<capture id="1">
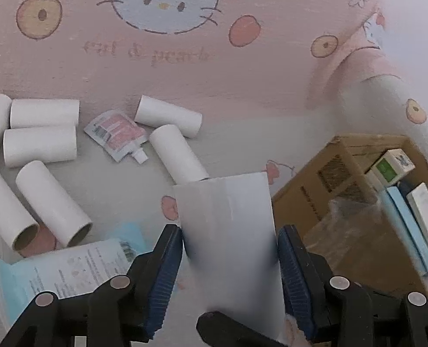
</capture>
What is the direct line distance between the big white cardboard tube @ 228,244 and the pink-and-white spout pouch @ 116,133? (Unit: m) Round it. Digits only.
0.28
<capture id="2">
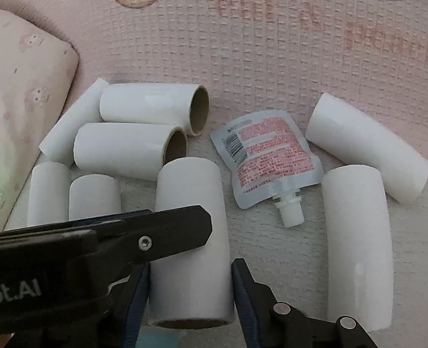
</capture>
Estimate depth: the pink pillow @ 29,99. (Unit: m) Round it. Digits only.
0.21
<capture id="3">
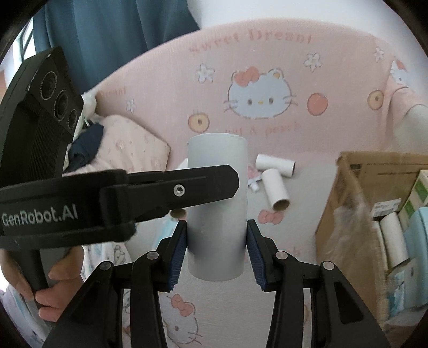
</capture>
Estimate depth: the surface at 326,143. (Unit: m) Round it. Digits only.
0.37
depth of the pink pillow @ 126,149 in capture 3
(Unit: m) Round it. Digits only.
0.45
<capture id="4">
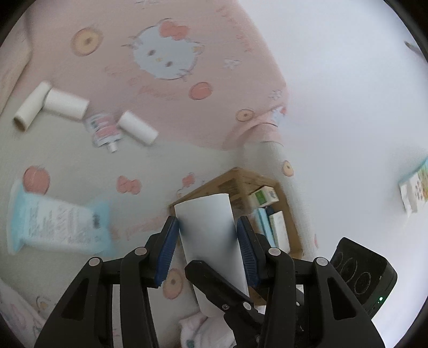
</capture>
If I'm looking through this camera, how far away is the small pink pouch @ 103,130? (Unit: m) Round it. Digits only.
0.27
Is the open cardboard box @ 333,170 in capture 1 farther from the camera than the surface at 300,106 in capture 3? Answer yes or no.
No.
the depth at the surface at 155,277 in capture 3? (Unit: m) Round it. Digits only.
0.06
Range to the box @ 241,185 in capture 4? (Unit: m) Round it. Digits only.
0.25
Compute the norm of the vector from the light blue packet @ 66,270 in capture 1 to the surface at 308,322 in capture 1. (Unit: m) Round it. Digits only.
0.21
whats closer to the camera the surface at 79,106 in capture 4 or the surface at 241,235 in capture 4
surface at 241,235 in capture 4
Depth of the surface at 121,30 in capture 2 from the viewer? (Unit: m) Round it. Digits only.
0.19
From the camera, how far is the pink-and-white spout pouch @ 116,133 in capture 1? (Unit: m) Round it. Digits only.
0.34
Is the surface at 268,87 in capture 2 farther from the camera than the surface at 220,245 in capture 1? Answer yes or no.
Yes.
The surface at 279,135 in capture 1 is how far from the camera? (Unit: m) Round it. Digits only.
0.52
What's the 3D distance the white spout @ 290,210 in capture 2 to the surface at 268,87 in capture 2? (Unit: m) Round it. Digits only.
0.11
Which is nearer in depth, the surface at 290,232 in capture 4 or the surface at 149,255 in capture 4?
surface at 149,255 in capture 4
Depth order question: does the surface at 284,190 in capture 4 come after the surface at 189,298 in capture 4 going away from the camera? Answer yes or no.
Yes.
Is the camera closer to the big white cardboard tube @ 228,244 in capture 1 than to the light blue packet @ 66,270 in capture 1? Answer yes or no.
Yes.
